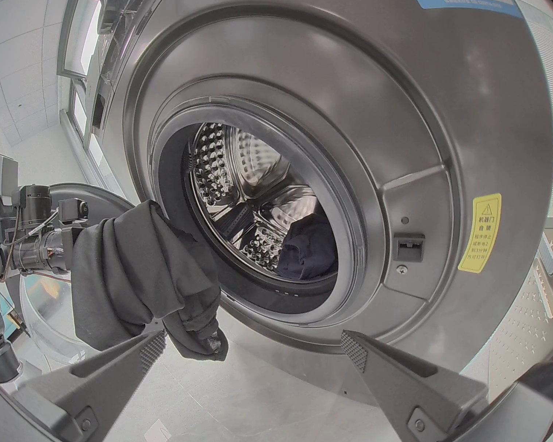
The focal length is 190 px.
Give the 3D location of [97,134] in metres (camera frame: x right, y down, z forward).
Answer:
(-0.368, -0.197, 0.275)

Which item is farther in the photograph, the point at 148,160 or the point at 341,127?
the point at 148,160

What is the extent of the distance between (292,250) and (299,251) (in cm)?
2.3

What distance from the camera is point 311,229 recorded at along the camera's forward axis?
1.096 feet

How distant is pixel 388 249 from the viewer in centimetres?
13.2

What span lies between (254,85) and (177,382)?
2.605ft

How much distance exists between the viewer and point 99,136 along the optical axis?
276 mm

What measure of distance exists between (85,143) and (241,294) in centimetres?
404.5

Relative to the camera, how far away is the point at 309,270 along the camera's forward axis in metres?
0.251

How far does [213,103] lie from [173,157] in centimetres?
13.9

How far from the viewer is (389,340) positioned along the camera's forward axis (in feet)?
0.553

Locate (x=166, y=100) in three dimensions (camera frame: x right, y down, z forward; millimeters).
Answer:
(-110, -131, 162)

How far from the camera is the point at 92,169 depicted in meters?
2.410

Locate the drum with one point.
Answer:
(241, 176)

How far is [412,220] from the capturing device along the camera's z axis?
11.3cm

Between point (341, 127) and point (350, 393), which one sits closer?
point (341, 127)

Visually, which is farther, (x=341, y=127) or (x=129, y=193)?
(x=129, y=193)

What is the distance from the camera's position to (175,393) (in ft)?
1.354
